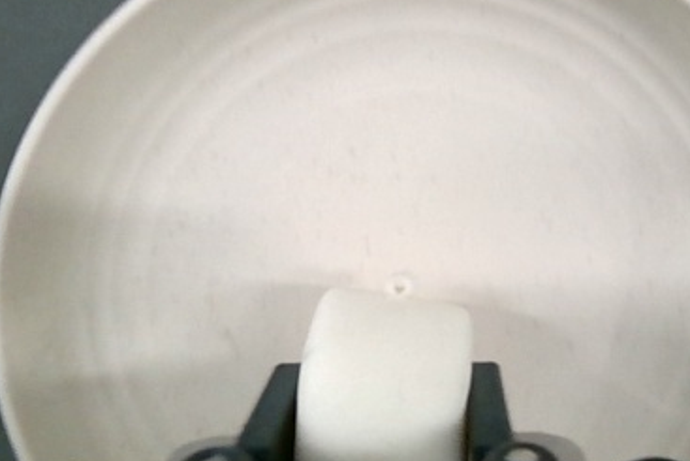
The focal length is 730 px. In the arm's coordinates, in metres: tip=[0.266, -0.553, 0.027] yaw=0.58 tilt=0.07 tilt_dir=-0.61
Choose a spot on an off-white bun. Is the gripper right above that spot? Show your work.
Off-white bun: pixel (382, 456)
Going straight down, the gripper lands at: (388, 436)
Offset right in the picture ≈ 0.001 m
Offset up in the picture ≈ 0.014 m (measured parallel to the ground, though from here the point appears below the landing spot)
Picture right, in the arm's axes = (cos(yaw), sin(yaw)) = (cos(0.58), sin(0.58)) = (0.836, 0.548)
Picture up, in the arm's axes = (-sin(yaw), cos(yaw)) = (-0.548, 0.836)
Move = offset right × picture right + offset up × picture up = 0.001 × (0.836, 0.548) + 0.014 × (-0.548, 0.836) = (-0.007, 0.012) m
Target = tip + move = (0.266, -0.553) + (-0.007, 0.012) = (0.259, -0.541) m
Length of the move = √((-0.007)² + 0.012²) = 0.014 m
Lined up (within 0.02 m)? 0.014 < 0.02, so yes
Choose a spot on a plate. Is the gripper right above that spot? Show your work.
Plate: pixel (412, 117)
Going straight down, the gripper lands at: (388, 436)
Offset right in the picture ≈ 0.007 m
Offset up in the picture ≈ 0.069 m
Picture right, in the arm's axes = (cos(yaw), sin(yaw)) = (cos(0.58), sin(0.58)) = (0.836, 0.548)
Picture up, in the arm's axes = (-sin(yaw), cos(yaw)) = (-0.548, 0.836)
Move = offset right × picture right + offset up × picture up = 0.007 × (0.836, 0.548) + 0.069 × (-0.548, 0.836) = (-0.032, 0.062) m
Target = tip + move = (0.266, -0.553) + (-0.032, 0.062) = (0.234, -0.491) m
Length of the move = √((-0.032)² + 0.062²) = 0.070 m
Lined up (within 0.02 m)? 0.070 ≥ 0.02, so no
